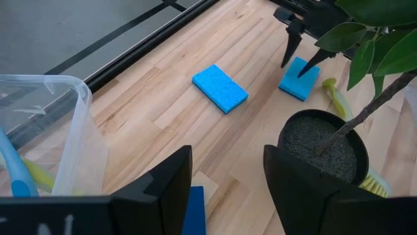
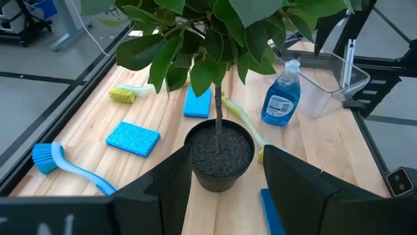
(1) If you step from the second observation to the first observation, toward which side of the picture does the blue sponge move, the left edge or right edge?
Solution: Right edge
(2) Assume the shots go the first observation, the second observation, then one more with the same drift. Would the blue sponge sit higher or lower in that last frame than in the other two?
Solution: Lower
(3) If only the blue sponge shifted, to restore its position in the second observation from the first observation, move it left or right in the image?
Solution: Left
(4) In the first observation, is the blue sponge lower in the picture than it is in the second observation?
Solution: No
